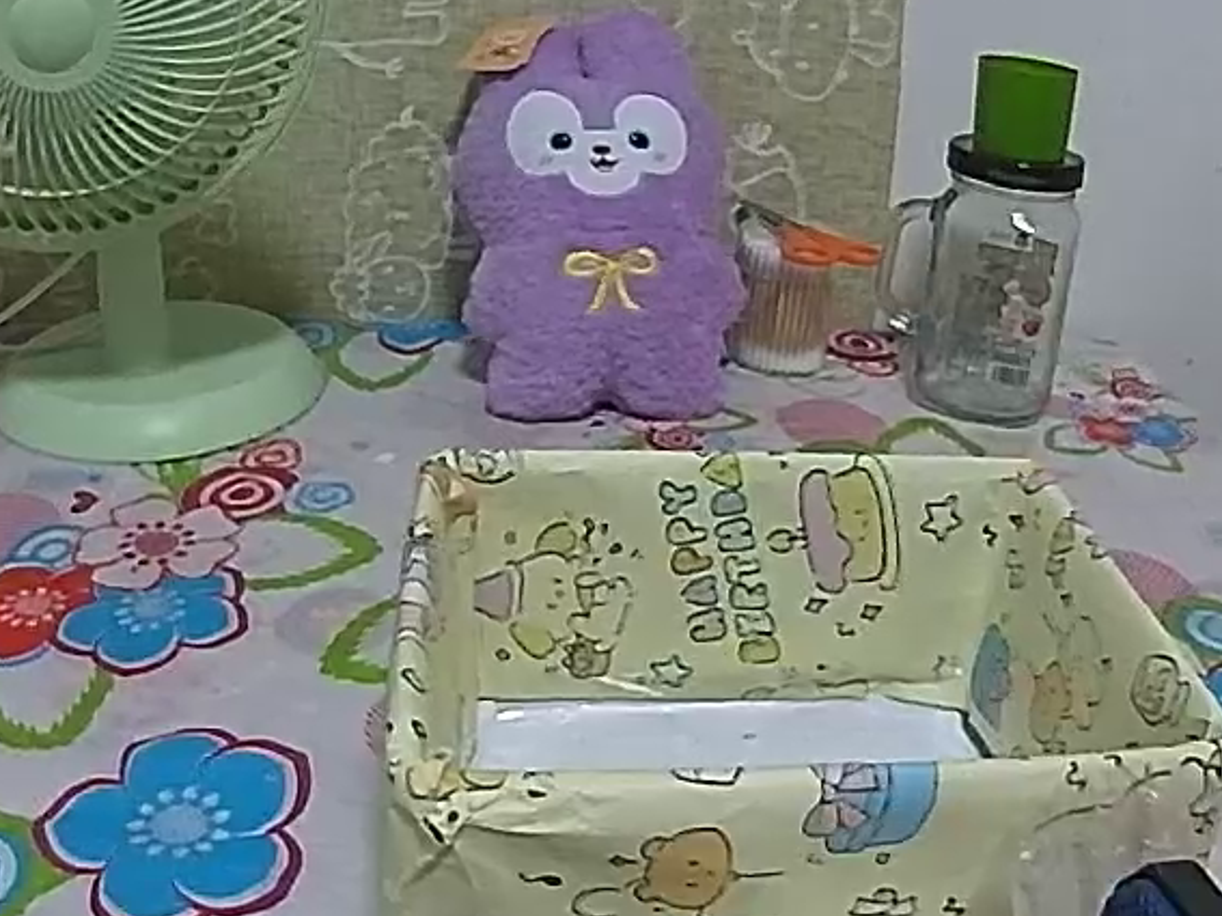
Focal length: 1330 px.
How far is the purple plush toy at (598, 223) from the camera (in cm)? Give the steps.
True span: about 14.0 cm
Edge pixels: (461, 242), (732, 205)
Span in the image = sqrt((732 - 461)^2 + (242 - 205)^2) = 274 px
Distance from the camera = focal length * true span / span in the image = 1330 * 14.0 / 274 = 68.0 cm
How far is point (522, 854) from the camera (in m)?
0.264
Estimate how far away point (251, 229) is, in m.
0.750
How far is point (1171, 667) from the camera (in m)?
0.304
